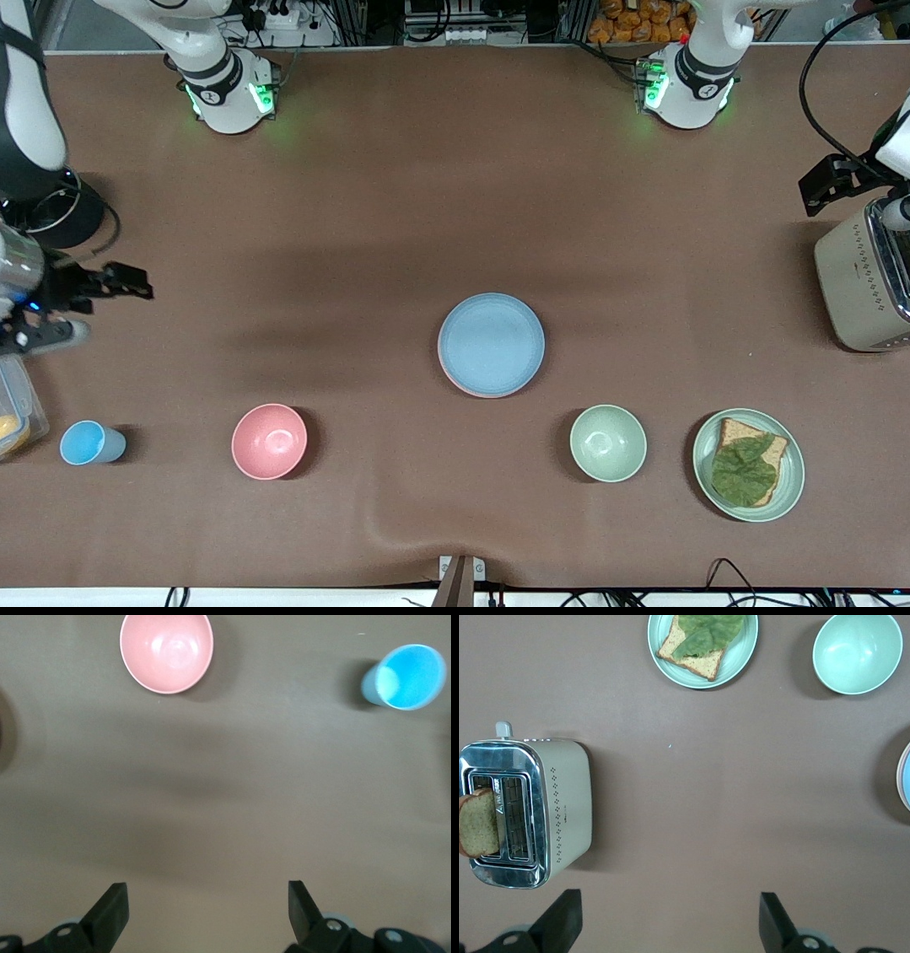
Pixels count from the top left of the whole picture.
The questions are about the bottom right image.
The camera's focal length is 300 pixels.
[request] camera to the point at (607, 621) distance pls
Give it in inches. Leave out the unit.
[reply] 23.2
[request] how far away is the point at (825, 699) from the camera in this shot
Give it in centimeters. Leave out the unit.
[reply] 54.8
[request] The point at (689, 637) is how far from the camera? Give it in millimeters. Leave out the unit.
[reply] 535
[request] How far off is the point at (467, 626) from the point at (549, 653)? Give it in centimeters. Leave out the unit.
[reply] 18.4
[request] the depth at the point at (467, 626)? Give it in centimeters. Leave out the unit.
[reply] 63.7
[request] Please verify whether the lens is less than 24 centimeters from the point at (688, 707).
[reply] no
